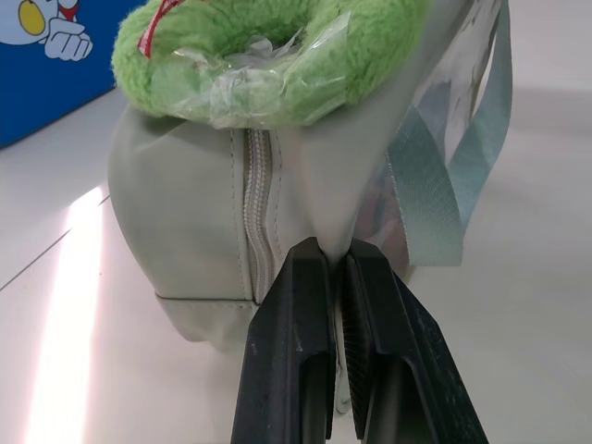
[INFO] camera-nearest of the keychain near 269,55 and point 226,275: The keychain near 269,55.
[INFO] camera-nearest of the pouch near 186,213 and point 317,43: Point 317,43.
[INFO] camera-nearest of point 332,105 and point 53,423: Point 332,105.
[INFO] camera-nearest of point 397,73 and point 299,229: Point 397,73.
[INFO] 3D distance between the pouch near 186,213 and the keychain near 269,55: 0.05 meters.
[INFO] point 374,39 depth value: 0.07 meters.
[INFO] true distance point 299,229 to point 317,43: 0.05 meters.
